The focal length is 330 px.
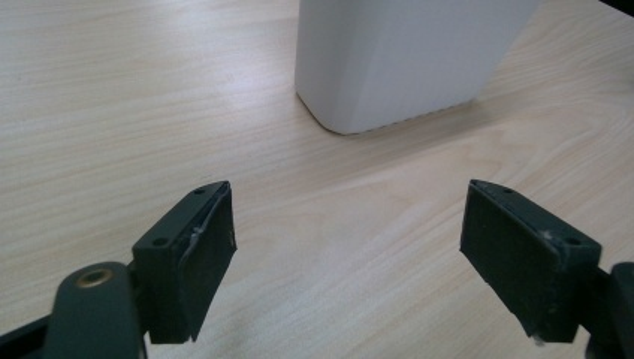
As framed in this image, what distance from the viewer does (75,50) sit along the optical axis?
0.745ft

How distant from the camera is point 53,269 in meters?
0.137

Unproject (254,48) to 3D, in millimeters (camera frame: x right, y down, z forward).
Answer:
(-50, -106, 261)

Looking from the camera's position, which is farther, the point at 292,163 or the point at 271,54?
the point at 271,54

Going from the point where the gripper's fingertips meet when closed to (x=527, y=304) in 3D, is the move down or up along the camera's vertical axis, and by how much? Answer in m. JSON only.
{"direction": "down", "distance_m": 0.020}

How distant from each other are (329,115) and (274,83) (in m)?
0.061

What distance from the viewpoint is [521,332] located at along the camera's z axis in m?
0.152

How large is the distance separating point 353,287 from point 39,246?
0.142m

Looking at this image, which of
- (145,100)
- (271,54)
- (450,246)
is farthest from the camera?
(271,54)

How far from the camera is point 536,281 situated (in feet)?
0.227

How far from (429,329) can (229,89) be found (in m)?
0.189

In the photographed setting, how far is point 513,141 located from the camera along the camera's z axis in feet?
0.780

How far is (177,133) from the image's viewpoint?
0.193 meters

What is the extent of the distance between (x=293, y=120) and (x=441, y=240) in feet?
0.384

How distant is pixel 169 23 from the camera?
0.266 metres

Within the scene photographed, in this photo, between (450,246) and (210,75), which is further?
(210,75)

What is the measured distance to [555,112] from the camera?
0.888 ft

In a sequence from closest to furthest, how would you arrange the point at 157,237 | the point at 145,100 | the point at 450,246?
the point at 157,237
the point at 450,246
the point at 145,100

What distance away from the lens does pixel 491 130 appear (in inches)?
9.51

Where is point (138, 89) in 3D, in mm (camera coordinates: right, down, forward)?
(-118, -60, 212)

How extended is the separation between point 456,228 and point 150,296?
16.3 cm

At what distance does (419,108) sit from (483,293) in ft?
0.404

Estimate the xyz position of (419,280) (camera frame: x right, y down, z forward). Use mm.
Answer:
(50, 50, 160)

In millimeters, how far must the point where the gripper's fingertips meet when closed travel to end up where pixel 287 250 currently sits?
58

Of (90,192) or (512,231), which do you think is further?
(90,192)

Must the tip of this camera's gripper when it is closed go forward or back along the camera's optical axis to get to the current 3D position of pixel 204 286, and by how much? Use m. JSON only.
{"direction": "back", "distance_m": 0.036}

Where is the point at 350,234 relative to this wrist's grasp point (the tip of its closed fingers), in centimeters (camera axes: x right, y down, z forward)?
(0.8, 2.1, 5.6)
